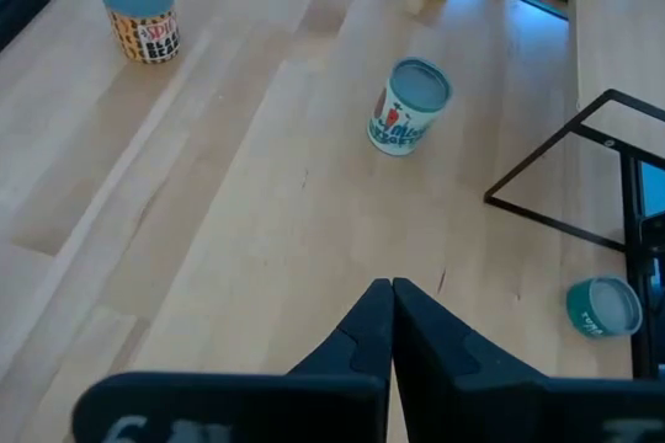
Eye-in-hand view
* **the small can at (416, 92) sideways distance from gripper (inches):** right 2.1
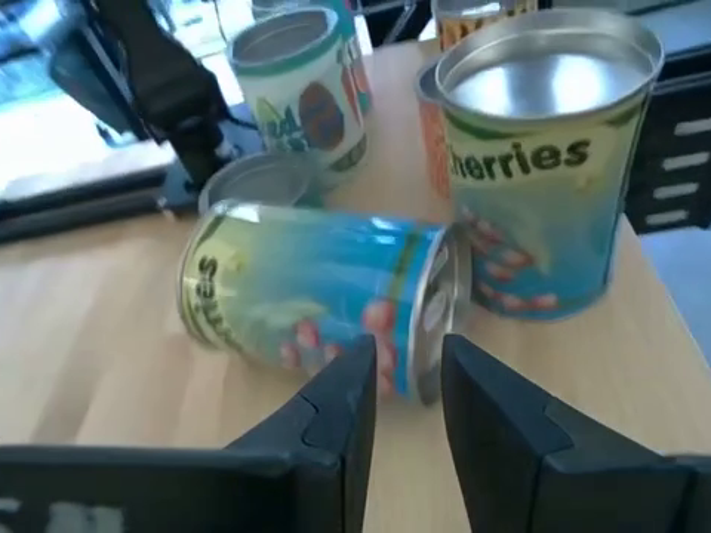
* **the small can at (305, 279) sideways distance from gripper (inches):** left 1.2
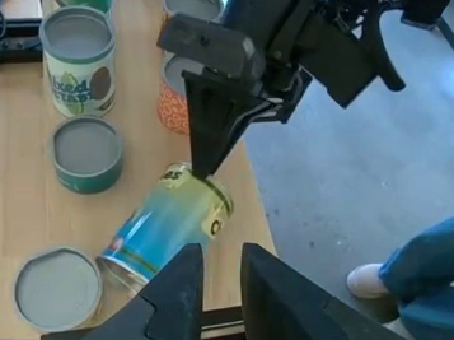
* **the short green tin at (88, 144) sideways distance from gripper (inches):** left 3.7
